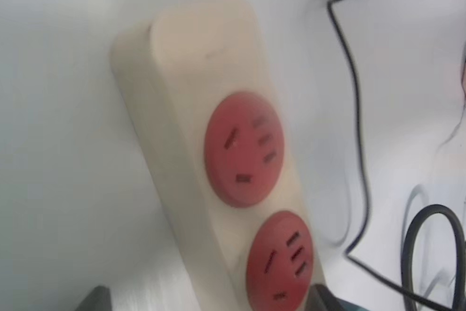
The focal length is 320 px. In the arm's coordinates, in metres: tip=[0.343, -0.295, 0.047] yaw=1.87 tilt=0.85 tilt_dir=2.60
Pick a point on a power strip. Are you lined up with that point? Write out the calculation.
Power strip: pixel (187, 64)
Spot straight below the gripper: (157, 267)
Gap right in the picture: about -0.008 m (measured in the arm's xy plane; from this camera angle, the point appears right of the landing spot)
Gap up in the picture: about 0.065 m
Picture right, in the arm's axes = (cos(yaw), sin(yaw)) = (cos(1.87), sin(1.87)) = (-0.295, 0.956)
Picture up, in the arm's axes = (-sin(yaw), cos(yaw)) = (-0.956, -0.295)
Move = gap right * picture right + gap up * picture up = -0.008 * (-0.295, 0.956) + 0.065 * (-0.956, -0.295) = (-0.060, -0.027) m
New position = tip + move = (0.343, -0.295) + (-0.060, -0.027) = (0.283, -0.322) m
Length of the move = sqrt((-0.060)^2 + (-0.027)^2) = 0.066 m
Lined up (within 0.02 m)? 0.066 >= 0.02, so no
